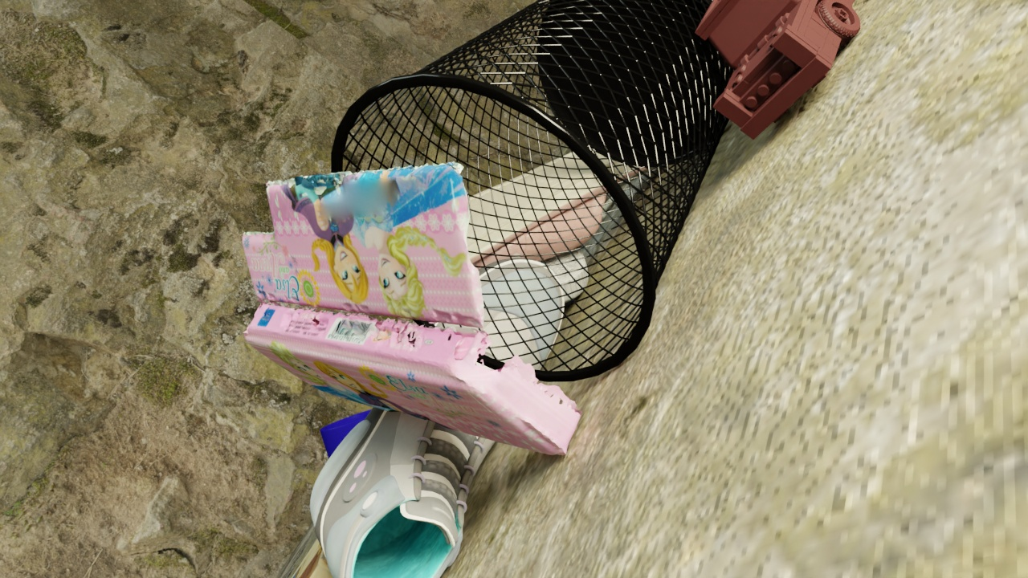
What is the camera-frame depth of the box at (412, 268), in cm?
40.6
